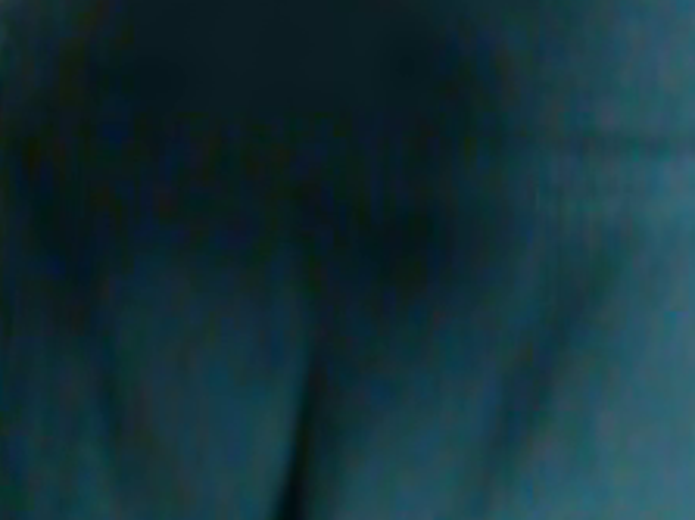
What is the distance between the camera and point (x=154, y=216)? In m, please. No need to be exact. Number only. 0.14
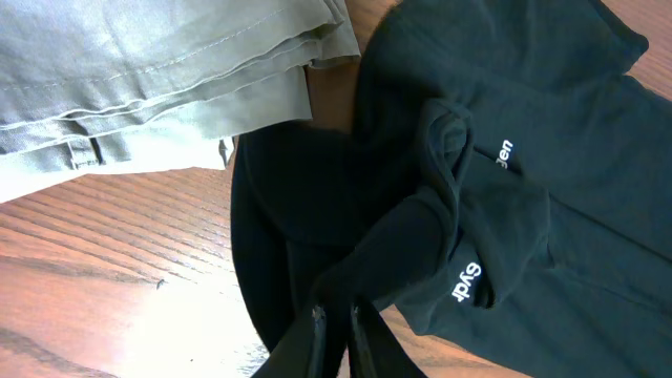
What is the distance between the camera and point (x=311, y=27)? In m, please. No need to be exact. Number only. 0.19
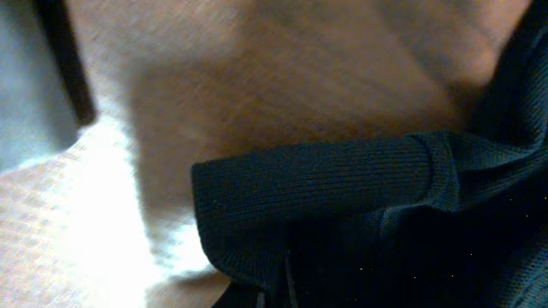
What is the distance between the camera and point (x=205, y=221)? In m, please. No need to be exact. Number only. 0.07
